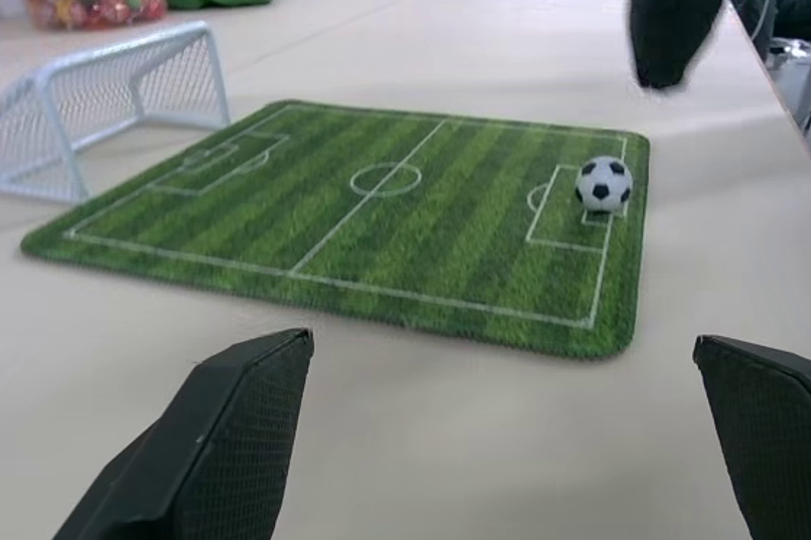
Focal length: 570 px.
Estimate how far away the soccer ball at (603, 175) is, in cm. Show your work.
Real span: about 2.3 cm
Edge pixels: (603, 155), (603, 212)
Apparent span = 212 - 155 = 57 px
Distance = focal length * real span / apparent span = 570 * 2.3 / 57 = 23.0 cm
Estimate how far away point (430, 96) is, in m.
0.369
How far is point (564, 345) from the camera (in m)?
0.171
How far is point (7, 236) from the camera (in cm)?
23.4
